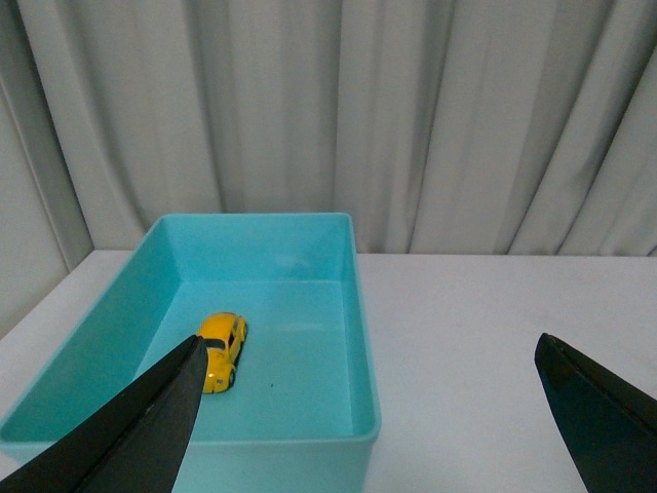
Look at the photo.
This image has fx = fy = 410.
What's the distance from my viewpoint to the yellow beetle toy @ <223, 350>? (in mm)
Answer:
390 millimetres.
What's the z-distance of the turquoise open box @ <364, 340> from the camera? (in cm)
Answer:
29.9 centimetres.
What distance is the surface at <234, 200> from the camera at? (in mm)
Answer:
547 millimetres.
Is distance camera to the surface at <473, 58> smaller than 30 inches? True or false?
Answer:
True.
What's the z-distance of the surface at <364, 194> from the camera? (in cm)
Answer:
52.5 centimetres.
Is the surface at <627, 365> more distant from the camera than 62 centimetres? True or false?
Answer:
False.
